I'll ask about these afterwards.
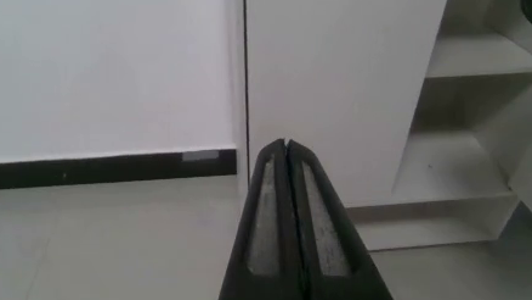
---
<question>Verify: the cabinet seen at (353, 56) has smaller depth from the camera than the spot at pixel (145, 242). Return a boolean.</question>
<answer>True</answer>
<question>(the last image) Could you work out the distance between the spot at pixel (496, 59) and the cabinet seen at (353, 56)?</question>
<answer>That's roughly 25.8 cm.</answer>
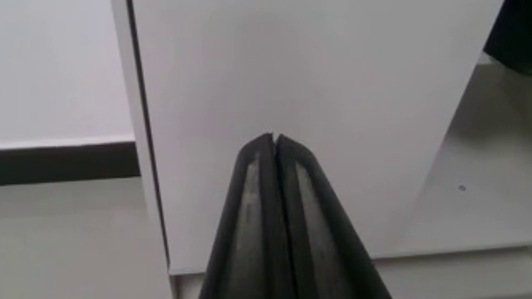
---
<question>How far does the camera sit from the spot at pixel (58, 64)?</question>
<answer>Looks like 52.3 cm.</answer>
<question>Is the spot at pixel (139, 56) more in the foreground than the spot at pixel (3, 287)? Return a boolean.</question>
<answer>True</answer>
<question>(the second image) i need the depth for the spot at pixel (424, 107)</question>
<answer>I'd estimate 34.6 cm.</answer>
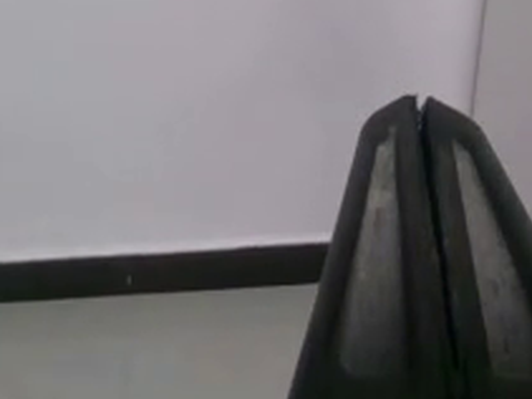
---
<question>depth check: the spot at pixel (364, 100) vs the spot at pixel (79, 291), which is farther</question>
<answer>I think the spot at pixel (79, 291).</answer>
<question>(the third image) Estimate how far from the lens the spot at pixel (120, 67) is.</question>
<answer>Roughly 66.4 cm from the viewpoint.</answer>
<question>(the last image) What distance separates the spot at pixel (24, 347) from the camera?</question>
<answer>Depth: 82.0 cm.</answer>
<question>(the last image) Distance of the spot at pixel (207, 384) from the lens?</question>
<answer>Maybe 78.9 cm.</answer>
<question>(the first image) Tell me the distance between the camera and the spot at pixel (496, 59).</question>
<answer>56.2 cm from the camera.</answer>
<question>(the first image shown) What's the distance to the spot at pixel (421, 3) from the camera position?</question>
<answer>Its depth is about 41.3 cm.</answer>
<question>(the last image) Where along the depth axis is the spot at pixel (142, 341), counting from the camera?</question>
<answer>About 81.8 cm.</answer>
